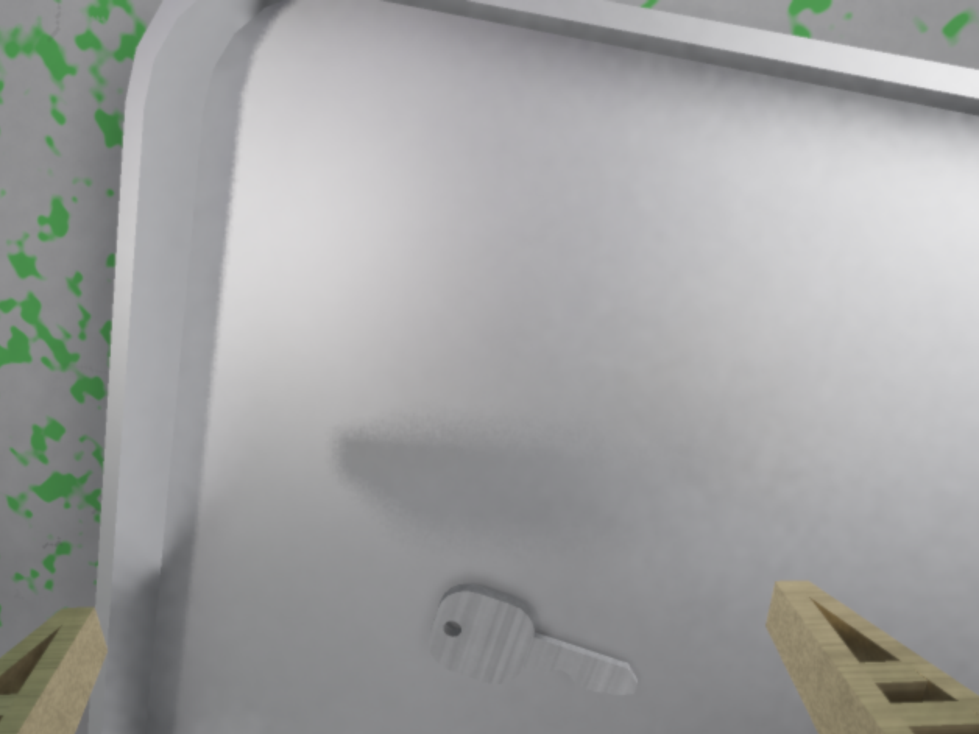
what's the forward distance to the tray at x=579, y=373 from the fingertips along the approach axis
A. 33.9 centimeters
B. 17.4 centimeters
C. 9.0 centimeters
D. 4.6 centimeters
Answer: D
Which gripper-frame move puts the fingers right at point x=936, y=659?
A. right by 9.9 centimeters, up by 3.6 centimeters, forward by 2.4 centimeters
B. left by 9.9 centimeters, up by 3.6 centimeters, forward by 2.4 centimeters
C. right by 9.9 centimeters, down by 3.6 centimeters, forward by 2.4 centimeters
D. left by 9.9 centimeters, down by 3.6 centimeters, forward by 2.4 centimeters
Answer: C
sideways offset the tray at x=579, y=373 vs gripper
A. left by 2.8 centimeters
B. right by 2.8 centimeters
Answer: B
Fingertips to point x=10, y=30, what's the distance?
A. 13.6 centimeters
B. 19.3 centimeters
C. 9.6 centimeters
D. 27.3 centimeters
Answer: A
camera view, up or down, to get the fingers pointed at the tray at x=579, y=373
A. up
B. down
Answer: A
